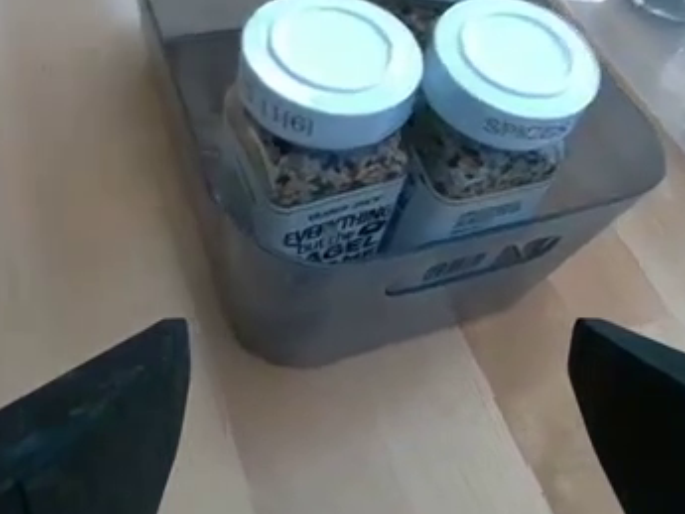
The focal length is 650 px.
Which way and how far, on each of its three axes, should the hand travel to reach the white-lidded jar at (x=318, y=100)? In centimetres, please. A rough figure will do.
1 centimetre left, 3 centimetres up, 6 centimetres forward
From the tips of the fingers, how far forward along the approach axis is the grey tray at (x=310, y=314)? In centimetres, please. A rough figure will do.
about 8 centimetres
Does the hand's line of travel pass the grey tray at a distance of 1.8 centimetres or less? Yes or no?
no
